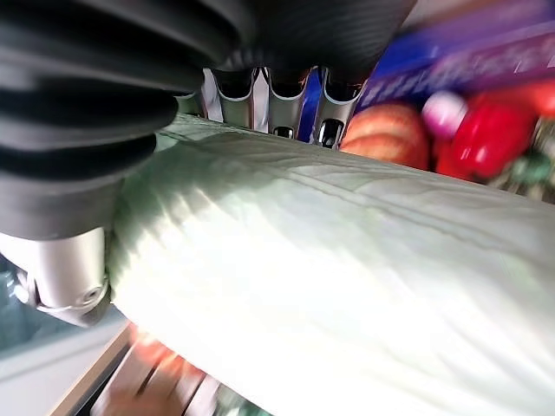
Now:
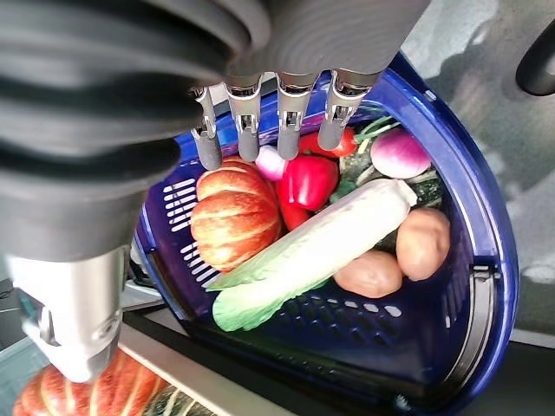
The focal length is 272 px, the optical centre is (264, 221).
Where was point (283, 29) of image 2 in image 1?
on the gripper
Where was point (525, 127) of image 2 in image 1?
out of view
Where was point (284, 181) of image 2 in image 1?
[459, 140]
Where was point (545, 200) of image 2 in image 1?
out of view
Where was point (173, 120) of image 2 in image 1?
on the gripper
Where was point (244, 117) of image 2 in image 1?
moved
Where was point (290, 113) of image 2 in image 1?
moved
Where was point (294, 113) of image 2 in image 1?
moved
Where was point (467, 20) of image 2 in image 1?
out of view
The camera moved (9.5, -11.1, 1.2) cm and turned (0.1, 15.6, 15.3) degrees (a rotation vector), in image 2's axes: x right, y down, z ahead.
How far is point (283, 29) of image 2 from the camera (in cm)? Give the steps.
In image 1: it moves with the camera, so can't triangulate
Estimated depth ≈ 7.1 cm
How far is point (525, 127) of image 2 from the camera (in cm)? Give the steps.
In image 1: out of view, so can't triangulate
Estimated depth ≈ 47.6 cm
